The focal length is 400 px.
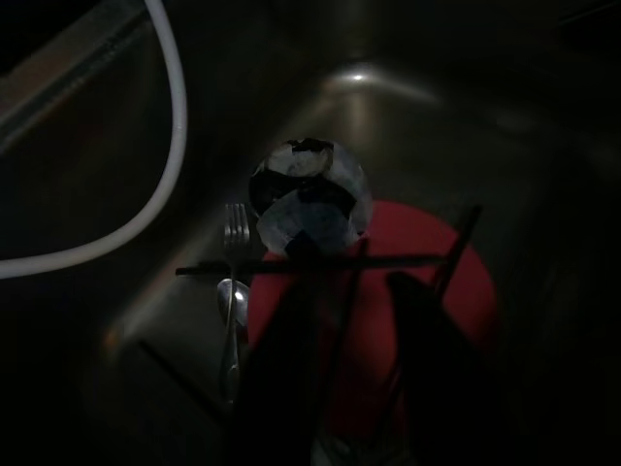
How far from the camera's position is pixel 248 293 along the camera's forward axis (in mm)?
347

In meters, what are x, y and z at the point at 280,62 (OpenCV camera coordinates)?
(-0.032, -0.164, 0.378)

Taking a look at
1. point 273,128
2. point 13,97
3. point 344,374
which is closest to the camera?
point 13,97

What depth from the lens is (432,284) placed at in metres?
0.325

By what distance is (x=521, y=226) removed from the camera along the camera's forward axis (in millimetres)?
351

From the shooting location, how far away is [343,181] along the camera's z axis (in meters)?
0.323

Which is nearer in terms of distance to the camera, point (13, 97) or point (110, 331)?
point (13, 97)

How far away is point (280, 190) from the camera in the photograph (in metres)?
0.324

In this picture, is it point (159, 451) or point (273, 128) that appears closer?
point (159, 451)

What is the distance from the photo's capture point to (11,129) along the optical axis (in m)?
0.229

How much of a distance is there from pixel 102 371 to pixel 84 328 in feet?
0.123

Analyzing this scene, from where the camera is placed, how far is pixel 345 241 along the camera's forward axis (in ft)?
1.114

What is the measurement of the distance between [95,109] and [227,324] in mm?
193

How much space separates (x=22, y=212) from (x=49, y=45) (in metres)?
0.105

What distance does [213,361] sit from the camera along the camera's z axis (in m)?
0.329

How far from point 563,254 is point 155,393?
1.176ft

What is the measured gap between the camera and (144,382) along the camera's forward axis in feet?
1.049

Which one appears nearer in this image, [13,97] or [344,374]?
[13,97]

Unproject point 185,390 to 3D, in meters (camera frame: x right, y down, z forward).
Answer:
(-0.104, 0.128, 0.317)

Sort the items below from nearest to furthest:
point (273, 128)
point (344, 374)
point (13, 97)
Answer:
point (13, 97) → point (344, 374) → point (273, 128)

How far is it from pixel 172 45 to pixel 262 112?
13.1 centimetres

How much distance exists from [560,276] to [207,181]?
317mm

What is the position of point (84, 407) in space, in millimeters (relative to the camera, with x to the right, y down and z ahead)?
(-171, 130, 290)
